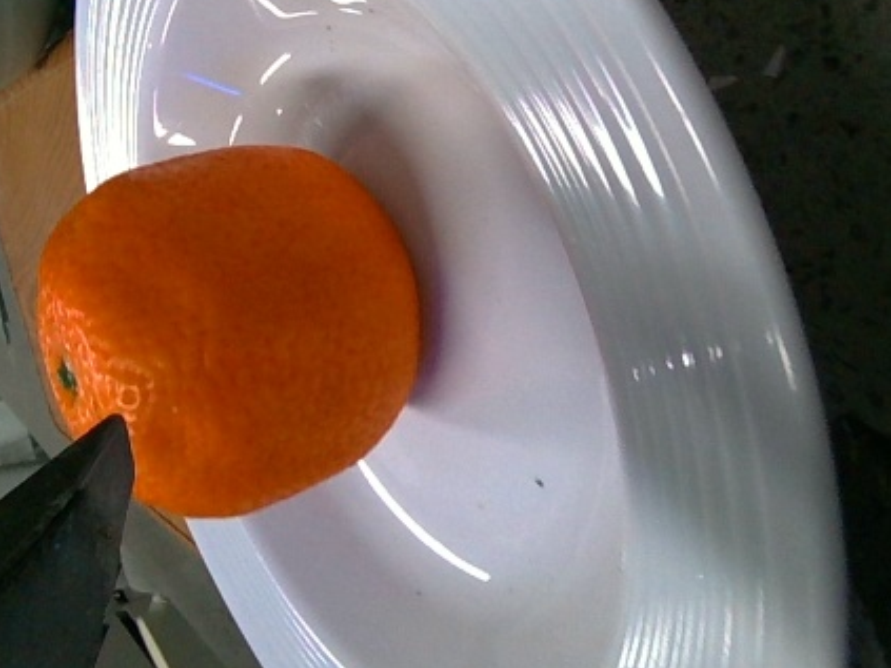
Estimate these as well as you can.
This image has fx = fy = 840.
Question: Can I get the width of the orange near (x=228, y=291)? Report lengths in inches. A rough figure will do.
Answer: Around 3 inches across.

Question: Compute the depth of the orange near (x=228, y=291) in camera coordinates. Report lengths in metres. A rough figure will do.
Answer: Approximately 0.14 metres.

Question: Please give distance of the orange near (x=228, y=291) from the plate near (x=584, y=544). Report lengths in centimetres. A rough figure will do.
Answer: My estimate is 8 centimetres.

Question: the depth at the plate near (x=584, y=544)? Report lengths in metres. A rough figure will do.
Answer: Estimated at 0.15 metres.

